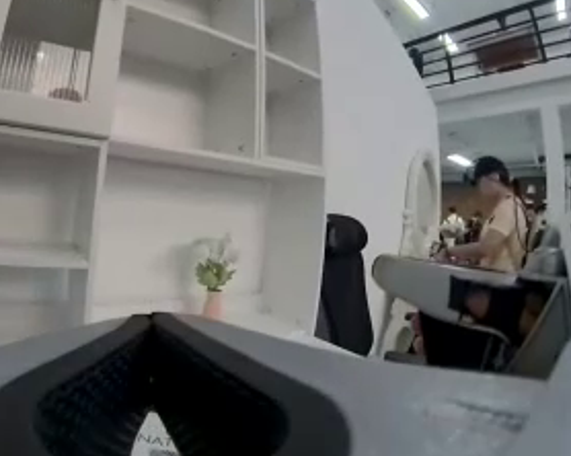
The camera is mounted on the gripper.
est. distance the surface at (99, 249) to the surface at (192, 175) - 37.1 centimeters
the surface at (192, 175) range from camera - 94.4 centimeters
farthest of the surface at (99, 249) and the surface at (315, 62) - the surface at (315, 62)
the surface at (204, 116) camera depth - 94.3 centimeters
